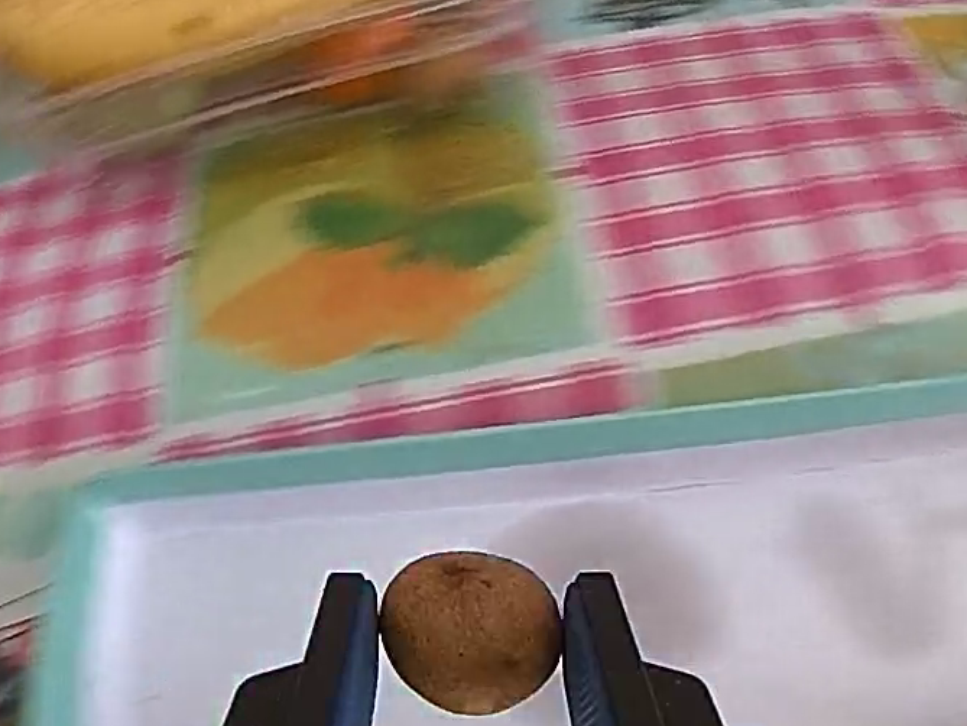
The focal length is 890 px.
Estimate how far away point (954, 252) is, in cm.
20.2
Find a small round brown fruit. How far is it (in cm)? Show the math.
Position in the image: (467, 621)
Endpoints: (470, 551), (470, 713)
Apparent size = 713 - 551 = 162 px
Physical size ≈ 2.2 cm
Depth = focal length · physical size / apparent size = 890 · 2.2 / 162 = 12.1 cm
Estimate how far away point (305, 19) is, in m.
0.217
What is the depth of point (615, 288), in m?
0.215
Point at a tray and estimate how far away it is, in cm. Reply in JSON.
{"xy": [909, 569], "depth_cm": 17.2}
